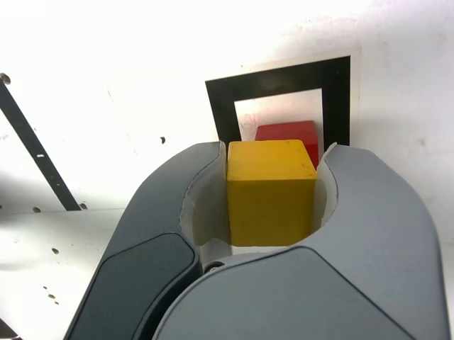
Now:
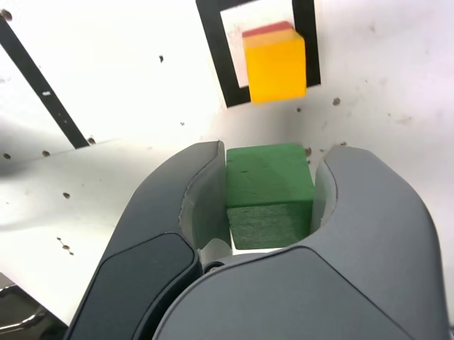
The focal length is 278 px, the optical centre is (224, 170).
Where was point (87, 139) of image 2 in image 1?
[79, 204]
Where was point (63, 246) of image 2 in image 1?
[49, 295]
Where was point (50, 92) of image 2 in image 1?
[44, 155]
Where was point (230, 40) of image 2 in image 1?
[244, 132]
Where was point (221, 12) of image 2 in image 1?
[236, 102]
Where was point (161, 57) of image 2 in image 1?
[163, 138]
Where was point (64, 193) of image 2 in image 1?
[52, 248]
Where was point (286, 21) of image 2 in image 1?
[312, 121]
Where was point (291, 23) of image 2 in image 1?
[319, 123]
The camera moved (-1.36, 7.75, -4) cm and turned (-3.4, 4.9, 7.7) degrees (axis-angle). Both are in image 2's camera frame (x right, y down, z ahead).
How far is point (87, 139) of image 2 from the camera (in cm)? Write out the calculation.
In image 1: (79, 204)
Lens distortion: small
Without the rotation = (79, 204) rotated by (3.4, -4.9, -7.7) degrees = (54, 210)
Disparity in y = 210 - 139 = 71 px
Pixels from centre = 210 - 170 = 40 px
Depth = (focal length * move down - pixels from centre * move ahead) / disparity = (278 * 7.75 - 40 * (-4)) / 71 = (2154.5 - (-160)) / 71 = 2314.5 / 71 = 32.6 cm
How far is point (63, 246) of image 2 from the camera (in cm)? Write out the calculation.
In image 1: (49, 295)
Lens distortion: small
Without the rotation = (49, 295) rotated by (3.4, -4.9, -7.7) degrees = (38, 306)
Disparity in y = 306 - 246 = 60 px
Pixels from centre = 306 - 170 = 136 px
Depth = (focal length * move down - pixels from centre * move ahead) / disparity = (278 * 7.75 - 136 * (-4)) / 60 = (2154.5 - (-544)) / 60 = 2698.5 / 60 = 45.0 cm
